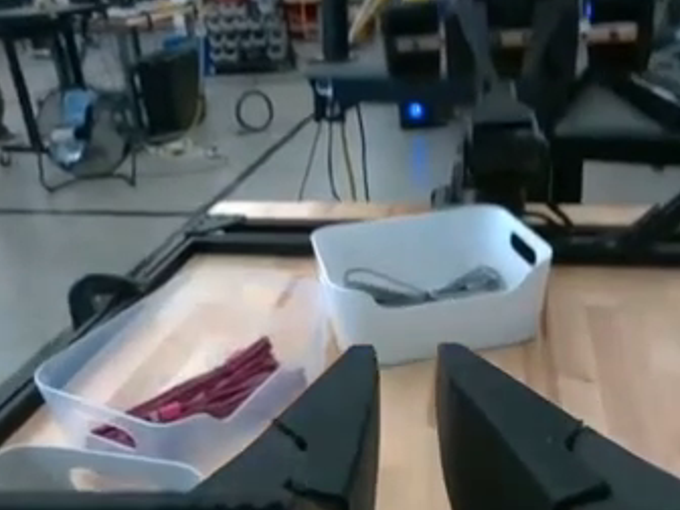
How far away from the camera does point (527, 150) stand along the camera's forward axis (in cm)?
63.8

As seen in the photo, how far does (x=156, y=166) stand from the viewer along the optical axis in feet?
13.29

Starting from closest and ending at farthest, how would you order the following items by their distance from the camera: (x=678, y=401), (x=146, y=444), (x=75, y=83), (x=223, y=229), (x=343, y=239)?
(x=146, y=444) → (x=678, y=401) → (x=343, y=239) → (x=223, y=229) → (x=75, y=83)

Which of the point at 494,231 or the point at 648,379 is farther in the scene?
the point at 494,231

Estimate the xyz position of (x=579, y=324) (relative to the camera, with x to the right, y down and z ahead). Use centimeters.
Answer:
(21.8, 6.3, 59.5)

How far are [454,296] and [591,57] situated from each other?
0.23m

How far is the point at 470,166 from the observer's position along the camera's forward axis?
672 millimetres

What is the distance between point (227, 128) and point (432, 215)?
4.26 metres

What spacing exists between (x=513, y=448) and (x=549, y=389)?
47.5 cm

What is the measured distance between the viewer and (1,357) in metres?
2.27

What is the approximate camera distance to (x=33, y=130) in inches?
154.10

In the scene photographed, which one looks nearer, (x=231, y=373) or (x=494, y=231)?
(x=231, y=373)

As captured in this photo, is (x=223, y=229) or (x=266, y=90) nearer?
(x=223, y=229)

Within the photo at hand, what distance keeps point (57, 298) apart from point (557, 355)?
2435 mm

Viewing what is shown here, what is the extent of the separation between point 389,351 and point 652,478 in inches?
19.30

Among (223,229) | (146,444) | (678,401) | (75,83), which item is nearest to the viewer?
(146,444)

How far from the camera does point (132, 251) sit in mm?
2949

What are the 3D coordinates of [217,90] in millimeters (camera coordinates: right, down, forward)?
(-945, -1273, 5060)

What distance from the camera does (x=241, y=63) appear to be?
471.1 centimetres

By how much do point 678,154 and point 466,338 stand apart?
1.829 ft

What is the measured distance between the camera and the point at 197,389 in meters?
0.52

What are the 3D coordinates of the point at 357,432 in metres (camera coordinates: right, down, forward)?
(0.002, 0.020, 0.074)

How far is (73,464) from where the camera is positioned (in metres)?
0.37
